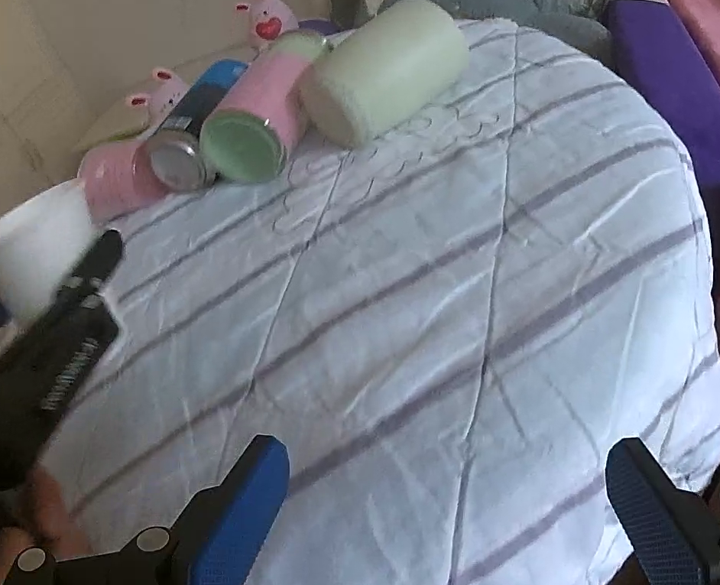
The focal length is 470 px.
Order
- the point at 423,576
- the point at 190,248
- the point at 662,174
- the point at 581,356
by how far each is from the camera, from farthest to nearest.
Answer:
the point at 190,248, the point at 662,174, the point at 581,356, the point at 423,576

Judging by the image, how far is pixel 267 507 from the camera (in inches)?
4.04

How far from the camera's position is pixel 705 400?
0.183 m

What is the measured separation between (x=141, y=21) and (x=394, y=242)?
1.743m

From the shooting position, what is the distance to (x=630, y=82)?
53.9cm

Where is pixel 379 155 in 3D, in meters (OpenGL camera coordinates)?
(0.011, 0.089, -0.298)

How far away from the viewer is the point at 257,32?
89.6 cm

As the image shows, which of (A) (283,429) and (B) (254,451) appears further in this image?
(A) (283,429)

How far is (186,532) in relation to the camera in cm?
7.8

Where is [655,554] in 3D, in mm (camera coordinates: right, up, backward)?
(56, -52, -69)

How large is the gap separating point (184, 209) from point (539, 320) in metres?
0.272

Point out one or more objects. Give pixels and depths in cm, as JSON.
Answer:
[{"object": "blue can", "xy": [186, 132], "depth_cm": 31.4}, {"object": "pink can", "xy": [121, 170], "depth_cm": 33.2}, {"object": "pale green cup", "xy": [385, 67], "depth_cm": 27.9}]

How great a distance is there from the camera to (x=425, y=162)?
0.277 metres

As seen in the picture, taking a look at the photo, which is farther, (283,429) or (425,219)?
(425,219)

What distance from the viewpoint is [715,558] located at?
52 mm

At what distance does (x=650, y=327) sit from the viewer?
17.2 cm

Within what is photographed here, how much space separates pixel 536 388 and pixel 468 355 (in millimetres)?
31

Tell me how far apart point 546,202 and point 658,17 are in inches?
28.42
